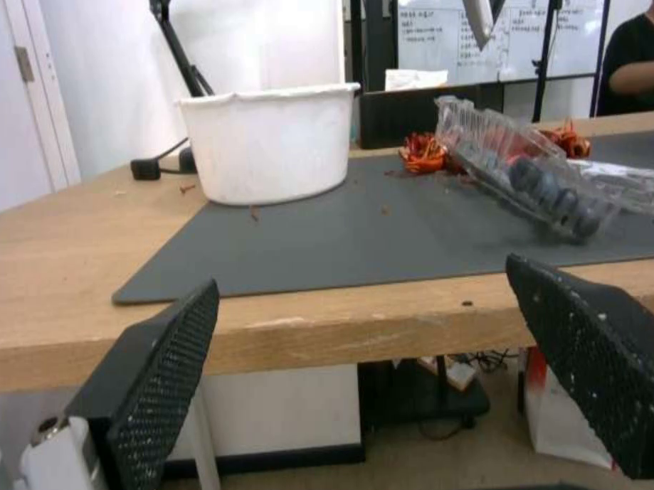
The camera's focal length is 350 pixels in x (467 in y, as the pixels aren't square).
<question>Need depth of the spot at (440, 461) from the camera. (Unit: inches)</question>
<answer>41.8 in.</answer>
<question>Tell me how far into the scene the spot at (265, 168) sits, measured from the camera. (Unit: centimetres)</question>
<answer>37.1 cm.</answer>
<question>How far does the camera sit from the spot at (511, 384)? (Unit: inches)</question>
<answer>50.5 in.</answer>
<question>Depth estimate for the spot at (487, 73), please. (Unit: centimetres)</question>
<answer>246.2 cm.</answer>
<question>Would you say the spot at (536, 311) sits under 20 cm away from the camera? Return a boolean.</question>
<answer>True</answer>
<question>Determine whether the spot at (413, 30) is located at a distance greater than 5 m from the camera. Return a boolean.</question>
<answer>False</answer>
